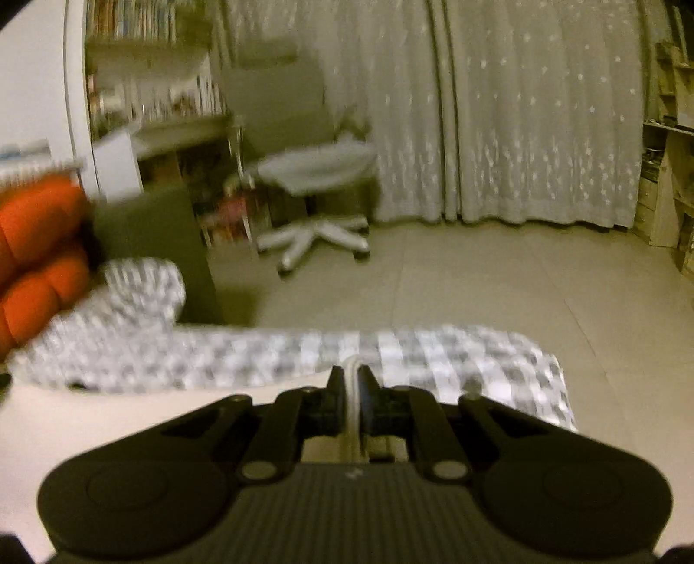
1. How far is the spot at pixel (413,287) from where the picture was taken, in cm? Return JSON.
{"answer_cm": 106.5}
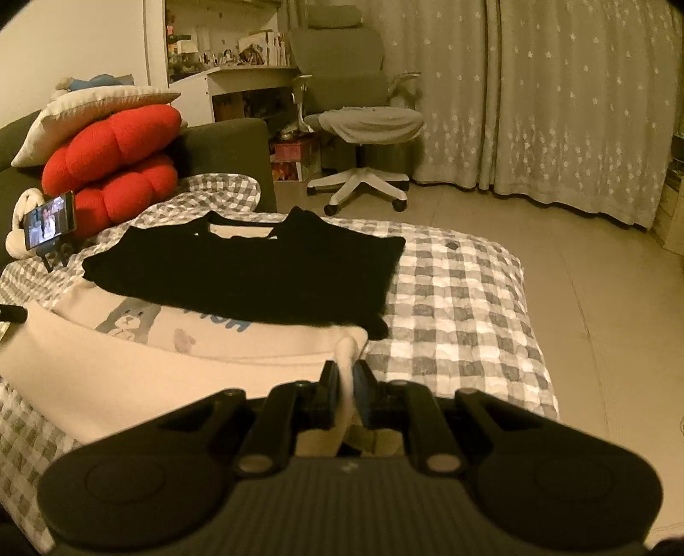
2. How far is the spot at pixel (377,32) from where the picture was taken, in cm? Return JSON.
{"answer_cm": 135.3}
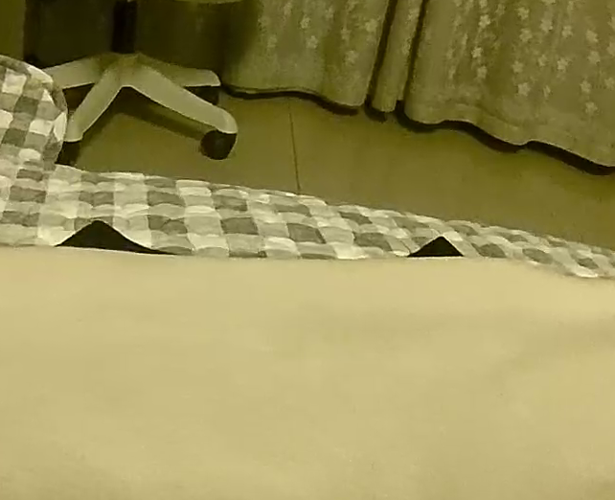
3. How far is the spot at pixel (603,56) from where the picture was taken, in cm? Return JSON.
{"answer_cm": 182.9}
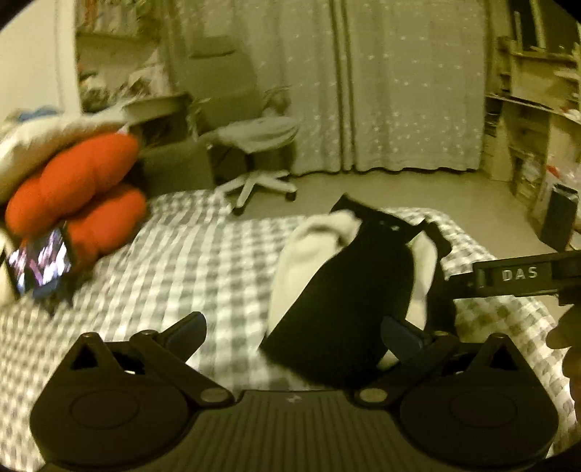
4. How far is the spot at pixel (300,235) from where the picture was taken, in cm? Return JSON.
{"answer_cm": 23.6}
